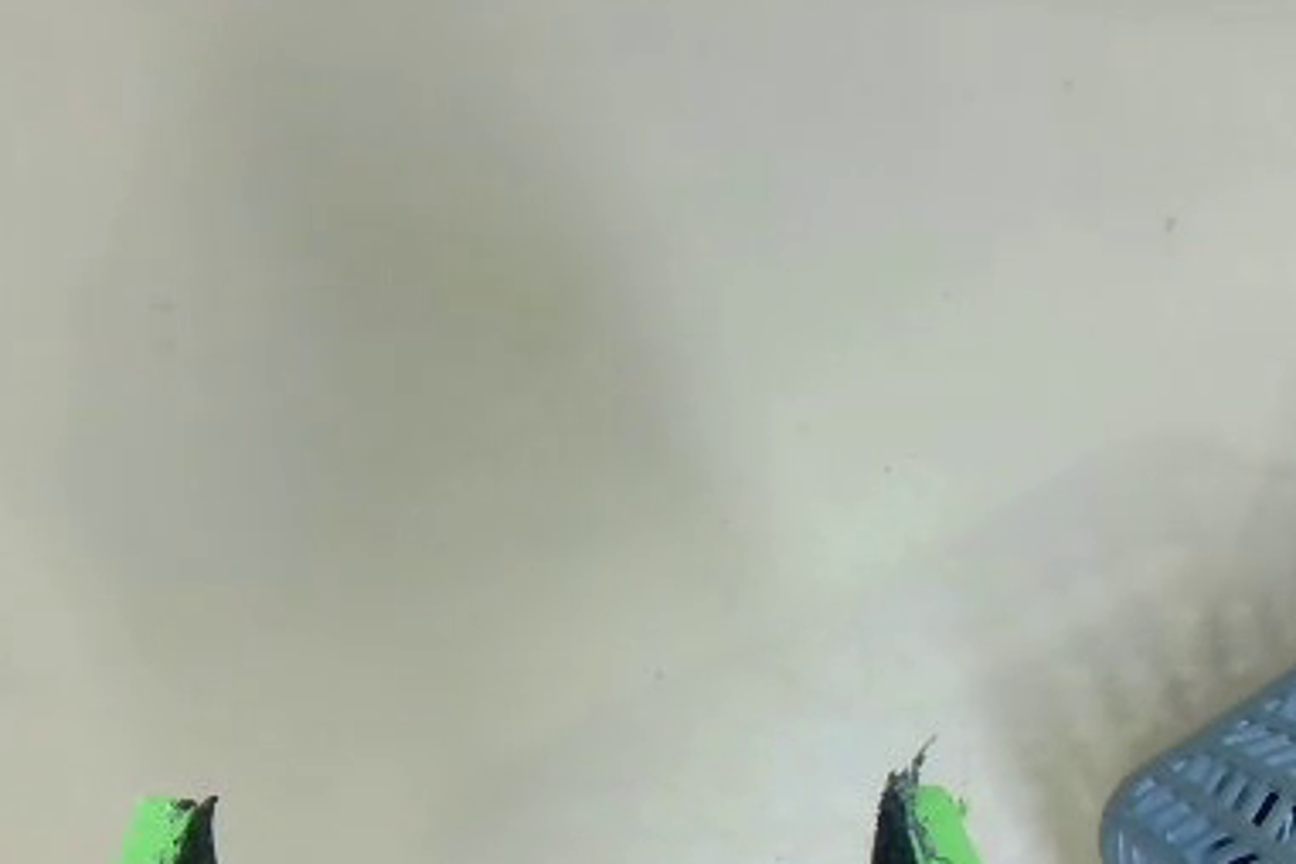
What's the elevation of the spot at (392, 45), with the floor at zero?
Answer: 0.000 m
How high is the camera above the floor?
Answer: 0.289 m
